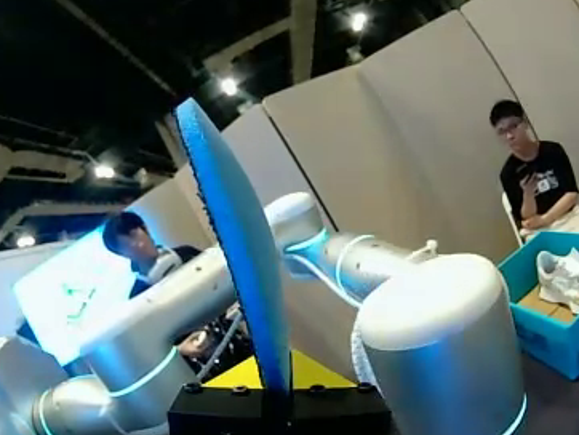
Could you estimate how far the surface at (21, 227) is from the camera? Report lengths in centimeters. 419.5 cm
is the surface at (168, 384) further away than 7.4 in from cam yes
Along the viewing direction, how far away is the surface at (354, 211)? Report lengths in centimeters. 178.5 cm
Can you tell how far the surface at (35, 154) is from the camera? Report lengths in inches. 170.2 in
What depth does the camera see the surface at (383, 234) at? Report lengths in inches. 71.4 in
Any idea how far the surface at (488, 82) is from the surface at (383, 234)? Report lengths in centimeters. 117.8 cm
